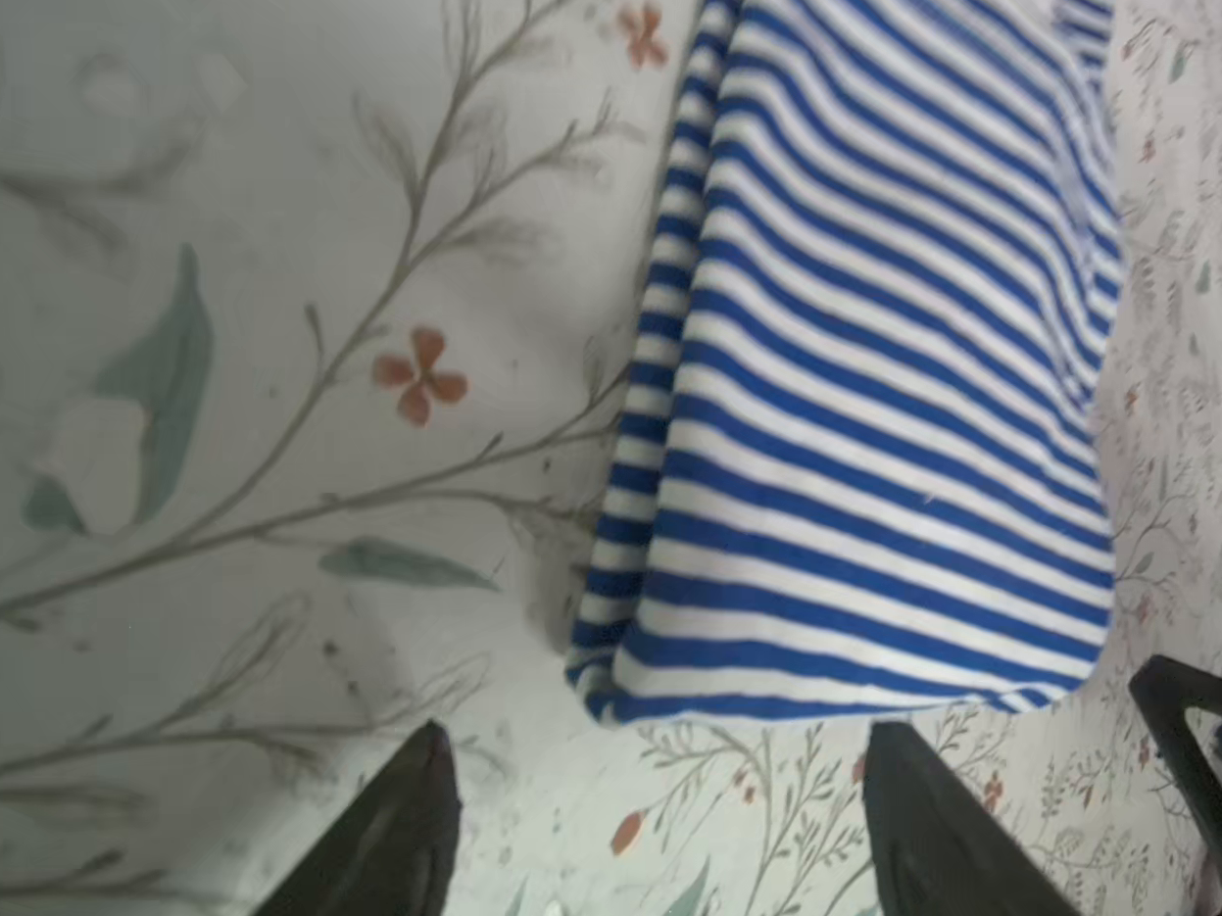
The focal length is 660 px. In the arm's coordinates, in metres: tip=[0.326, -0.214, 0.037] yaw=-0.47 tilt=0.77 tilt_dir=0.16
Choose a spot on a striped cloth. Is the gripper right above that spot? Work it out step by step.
Striped cloth: pixel (852, 540)
Spot straight below the gripper: (596, 710)
Offset right in the image ≈ 0.055 m
Offset up in the image ≈ 0.020 m
Image right, in the arm's axes = (cos(yaw), sin(yaw)) = (cos(-0.47), sin(-0.47)) = (0.892, -0.453)
Image up, in the arm's axes = (-sin(yaw), cos(yaw)) = (0.453, 0.892)
Move = offset right × image right + offset up × image up = 0.055 × (0.892, -0.453) + 0.020 × (0.453, 0.892) = (0.058, -0.007) m
Target = tip + move = (0.326, -0.214) + (0.058, -0.007) = (0.384, -0.221) m
Length of the move = √(0.058² + (-0.007)²) = 0.058 m
Lined up (within 0.02 m)? 0.058 ≥ 0.02, so no
